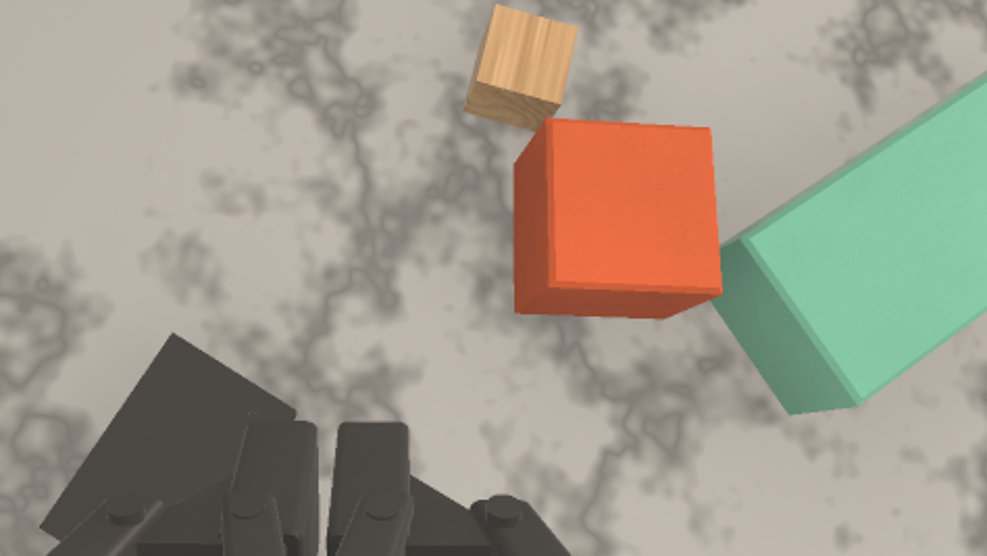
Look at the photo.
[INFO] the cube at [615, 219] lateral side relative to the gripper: Right
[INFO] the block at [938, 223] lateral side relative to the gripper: Right
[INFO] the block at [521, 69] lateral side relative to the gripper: Right
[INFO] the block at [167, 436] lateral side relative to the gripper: Left
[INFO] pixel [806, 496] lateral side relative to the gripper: Right
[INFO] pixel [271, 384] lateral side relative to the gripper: Left
